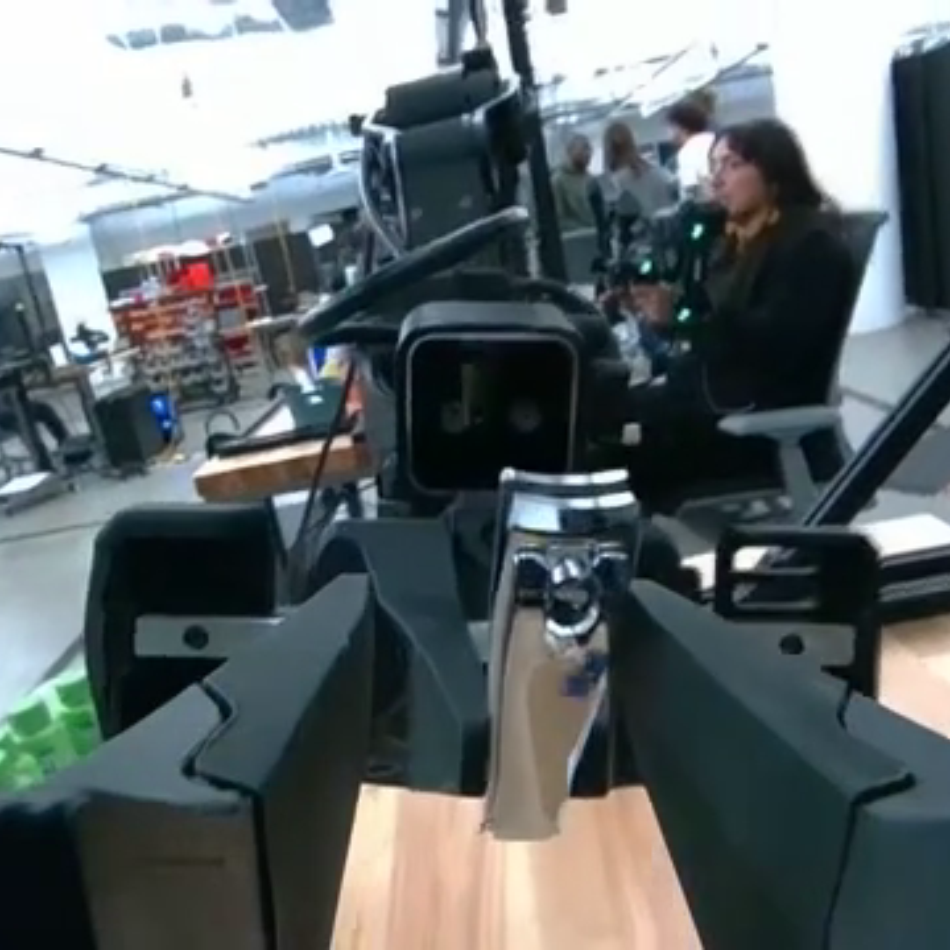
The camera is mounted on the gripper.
distance gripper fingertips→the shiny tube @ 544,671? Measure in cm.
Answer:
The Euclidean distance from the gripper fingertips to the shiny tube @ 544,671 is 1.0 centimetres.
